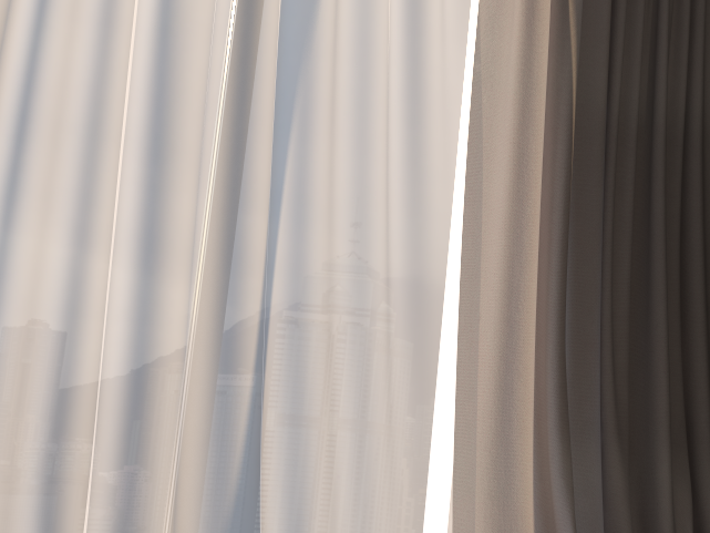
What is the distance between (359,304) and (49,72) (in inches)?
36.6

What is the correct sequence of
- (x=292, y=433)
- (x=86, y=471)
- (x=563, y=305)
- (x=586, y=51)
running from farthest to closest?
(x=586, y=51) → (x=563, y=305) → (x=292, y=433) → (x=86, y=471)

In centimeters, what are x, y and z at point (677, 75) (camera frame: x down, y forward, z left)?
(-64, 315, -108)

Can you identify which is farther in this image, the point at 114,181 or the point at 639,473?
the point at 639,473

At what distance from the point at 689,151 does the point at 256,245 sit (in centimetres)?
155

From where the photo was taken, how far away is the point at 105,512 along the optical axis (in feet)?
7.82

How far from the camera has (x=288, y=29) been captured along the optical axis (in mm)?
2599

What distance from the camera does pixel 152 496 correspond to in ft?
7.65

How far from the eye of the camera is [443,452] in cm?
274

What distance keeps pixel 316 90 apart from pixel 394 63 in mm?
298

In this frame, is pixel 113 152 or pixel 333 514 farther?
pixel 333 514

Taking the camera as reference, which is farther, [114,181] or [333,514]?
[333,514]

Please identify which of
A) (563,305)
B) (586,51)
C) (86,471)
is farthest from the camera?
(586,51)

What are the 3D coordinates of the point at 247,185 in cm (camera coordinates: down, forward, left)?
(-20, 246, 26)

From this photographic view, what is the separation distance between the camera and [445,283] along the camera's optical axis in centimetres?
275

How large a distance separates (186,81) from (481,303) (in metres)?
1.01

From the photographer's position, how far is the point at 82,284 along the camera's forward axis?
2.28 meters

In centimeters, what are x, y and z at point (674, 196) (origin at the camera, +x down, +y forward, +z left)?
(-23, 308, -104)

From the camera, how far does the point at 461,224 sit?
2795 millimetres

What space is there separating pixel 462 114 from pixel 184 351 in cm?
103

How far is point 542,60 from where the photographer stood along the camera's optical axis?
2843 mm

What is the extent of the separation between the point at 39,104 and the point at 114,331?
539 millimetres

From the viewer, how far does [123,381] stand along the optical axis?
2.40m
